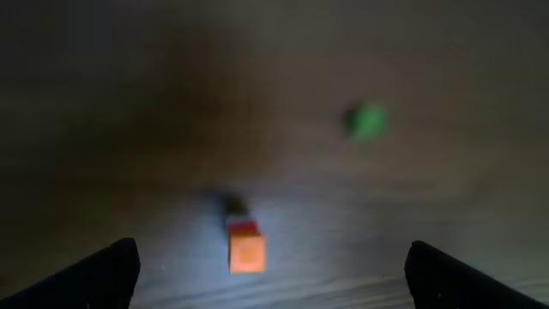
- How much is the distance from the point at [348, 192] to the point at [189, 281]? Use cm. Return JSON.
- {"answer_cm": 17}
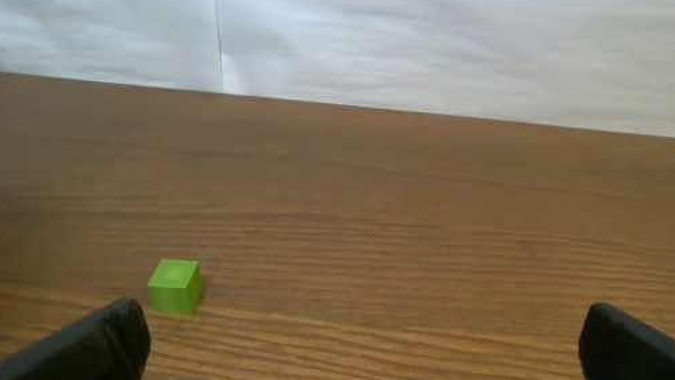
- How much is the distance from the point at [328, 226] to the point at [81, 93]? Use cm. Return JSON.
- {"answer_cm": 44}
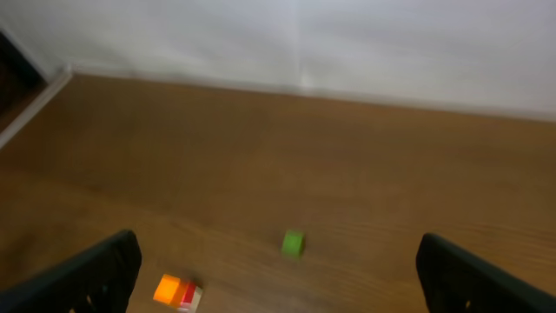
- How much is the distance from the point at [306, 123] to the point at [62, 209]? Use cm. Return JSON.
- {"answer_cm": 52}
